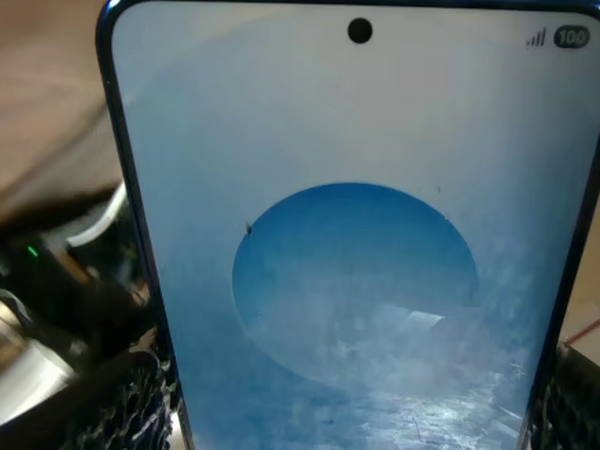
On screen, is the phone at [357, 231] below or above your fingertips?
In the image, the phone at [357, 231] is above the fingertips.
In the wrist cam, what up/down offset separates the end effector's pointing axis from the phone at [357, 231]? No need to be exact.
Target offset 3 cm up.
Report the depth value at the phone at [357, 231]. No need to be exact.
It's roughly 8 cm from the lens.
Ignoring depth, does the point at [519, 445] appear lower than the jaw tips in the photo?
Yes.
